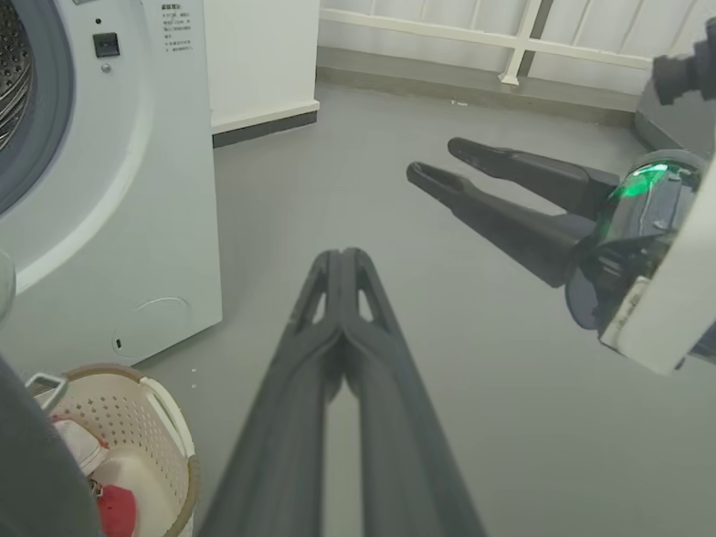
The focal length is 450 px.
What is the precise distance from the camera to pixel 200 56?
0.46 metres

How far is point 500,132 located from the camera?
62.02 inches

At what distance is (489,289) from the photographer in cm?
93.8

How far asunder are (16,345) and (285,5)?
101.2 cm

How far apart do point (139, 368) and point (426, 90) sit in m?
1.52

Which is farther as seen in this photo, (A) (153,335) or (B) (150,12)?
(A) (153,335)

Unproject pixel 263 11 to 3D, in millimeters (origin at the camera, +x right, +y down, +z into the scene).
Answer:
(-245, -659, 1097)

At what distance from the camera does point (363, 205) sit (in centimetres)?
112.4

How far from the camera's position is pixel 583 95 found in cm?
179.7

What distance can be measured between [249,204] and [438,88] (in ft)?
3.59

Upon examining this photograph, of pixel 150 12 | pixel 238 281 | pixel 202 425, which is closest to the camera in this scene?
pixel 150 12

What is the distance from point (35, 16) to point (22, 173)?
0.492 feet

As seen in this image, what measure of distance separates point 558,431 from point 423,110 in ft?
4.14

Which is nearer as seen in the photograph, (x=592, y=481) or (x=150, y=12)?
(x=150, y=12)

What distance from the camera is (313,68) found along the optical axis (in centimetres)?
131.5

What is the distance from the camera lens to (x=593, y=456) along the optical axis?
69.0cm

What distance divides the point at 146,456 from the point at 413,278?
56.9cm

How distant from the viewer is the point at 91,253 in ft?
1.69

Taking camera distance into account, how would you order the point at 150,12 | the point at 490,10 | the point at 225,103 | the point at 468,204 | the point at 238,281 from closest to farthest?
the point at 468,204
the point at 150,12
the point at 238,281
the point at 225,103
the point at 490,10

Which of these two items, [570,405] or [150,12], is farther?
[570,405]

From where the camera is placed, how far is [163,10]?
1.350ft

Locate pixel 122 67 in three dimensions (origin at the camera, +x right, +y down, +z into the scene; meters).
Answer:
(-0.237, -0.202, 0.434)

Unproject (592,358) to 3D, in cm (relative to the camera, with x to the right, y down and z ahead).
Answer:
(43.3, 16.7, 83.3)
